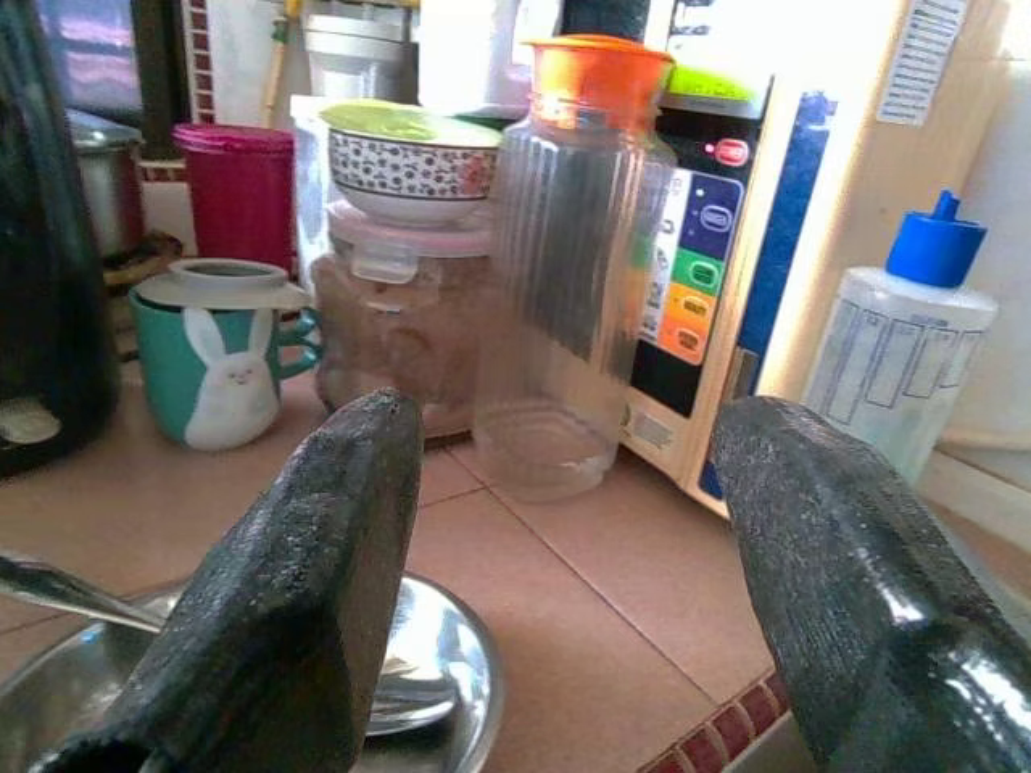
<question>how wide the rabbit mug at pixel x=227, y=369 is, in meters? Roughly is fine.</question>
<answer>around 0.10 m</answer>
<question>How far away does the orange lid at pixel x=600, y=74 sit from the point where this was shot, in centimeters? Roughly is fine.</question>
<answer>around 30 cm</answer>
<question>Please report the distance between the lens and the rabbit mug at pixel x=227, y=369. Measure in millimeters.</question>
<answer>around 369 mm</answer>
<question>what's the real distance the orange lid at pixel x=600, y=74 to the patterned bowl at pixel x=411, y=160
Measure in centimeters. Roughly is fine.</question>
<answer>around 11 cm</answer>
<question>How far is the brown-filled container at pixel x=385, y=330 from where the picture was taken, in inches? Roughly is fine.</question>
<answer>around 15 in</answer>
